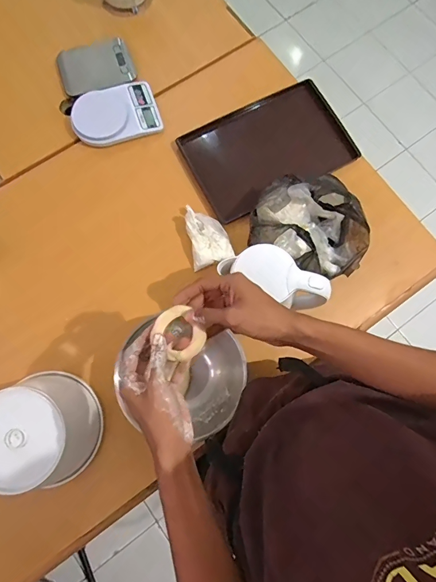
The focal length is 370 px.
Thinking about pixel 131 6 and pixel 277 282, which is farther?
pixel 131 6

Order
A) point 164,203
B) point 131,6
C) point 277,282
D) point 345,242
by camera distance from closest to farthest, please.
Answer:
point 277,282 → point 345,242 → point 164,203 → point 131,6

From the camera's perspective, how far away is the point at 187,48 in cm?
99.4

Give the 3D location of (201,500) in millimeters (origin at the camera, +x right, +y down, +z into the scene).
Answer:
(-18, 221, 390)

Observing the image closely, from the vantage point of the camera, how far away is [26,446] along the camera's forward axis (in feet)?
2.005

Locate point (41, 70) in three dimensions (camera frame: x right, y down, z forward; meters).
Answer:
(-0.420, -0.525, 0.878)

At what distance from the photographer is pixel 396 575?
20.6 centimetres

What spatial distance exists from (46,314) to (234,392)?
1.429 ft

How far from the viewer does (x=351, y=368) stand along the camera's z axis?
0.426m

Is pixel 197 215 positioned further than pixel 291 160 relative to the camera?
No

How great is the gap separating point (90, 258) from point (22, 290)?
6.22 inches

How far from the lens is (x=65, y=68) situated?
0.888 m

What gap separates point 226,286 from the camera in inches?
18.11

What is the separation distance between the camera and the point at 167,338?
0.465 metres

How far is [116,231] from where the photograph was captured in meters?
0.852

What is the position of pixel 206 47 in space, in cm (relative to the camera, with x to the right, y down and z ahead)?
(-3.1, -64.9, 98.4)

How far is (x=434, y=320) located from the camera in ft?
5.022

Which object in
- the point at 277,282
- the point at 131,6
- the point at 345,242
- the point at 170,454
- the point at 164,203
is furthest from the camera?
the point at 131,6

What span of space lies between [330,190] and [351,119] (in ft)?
4.297

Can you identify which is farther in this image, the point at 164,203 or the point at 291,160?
the point at 291,160

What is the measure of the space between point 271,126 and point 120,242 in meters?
0.551

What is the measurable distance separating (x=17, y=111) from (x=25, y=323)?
49.5cm

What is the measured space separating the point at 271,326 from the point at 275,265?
0.192 metres
